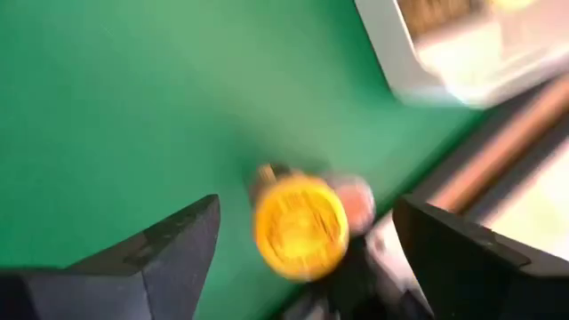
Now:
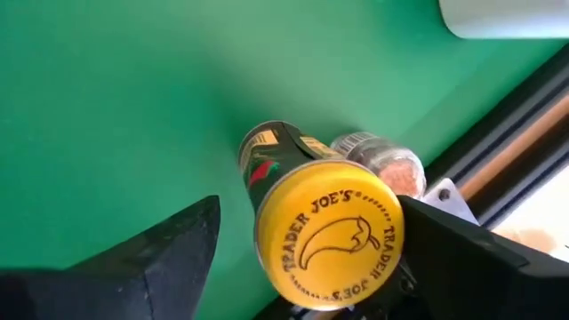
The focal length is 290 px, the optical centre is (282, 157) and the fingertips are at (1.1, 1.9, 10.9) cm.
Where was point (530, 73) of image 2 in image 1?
[456, 139]
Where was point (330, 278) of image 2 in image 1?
[299, 253]
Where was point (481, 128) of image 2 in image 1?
[424, 178]
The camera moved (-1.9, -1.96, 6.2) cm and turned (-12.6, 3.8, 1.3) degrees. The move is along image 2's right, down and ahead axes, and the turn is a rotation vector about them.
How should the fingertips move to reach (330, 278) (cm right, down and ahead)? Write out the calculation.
Same point in image 1: (299, 253)
Lens distortion: small
With the camera's turn undone = (299, 253) rotated by (12.6, -3.8, -1.3) degrees = (281, 186)
Shift in y = 186 - 278 = -92 px
Pixels from centre = 186 - 157 = 29 px
Depth = (focal length · move down - pixels from centre · move ahead) / shift = (290 · (-1.96) - 29 · 6.2) / (-92) = (-568.4 - 179.8) / (-92) = -748.2 / (-92) = 8.1 cm
Right of the camera = (x - centre x) · depth / focal length = (330 - 282) · 8.1 / 290 = 1.3 cm
Down from the camera = (y - centre y) · depth / focal length = (278 - 157) · 8.1 / 290 = 3.4 cm
From the fingertips = (right, down, depth) - fingertips = (1.3, 3.4, 8.1) - (1.1, 1.9, 10.9) = (0.2, 1.5, -2.8) cm
Between the fingers? maybe
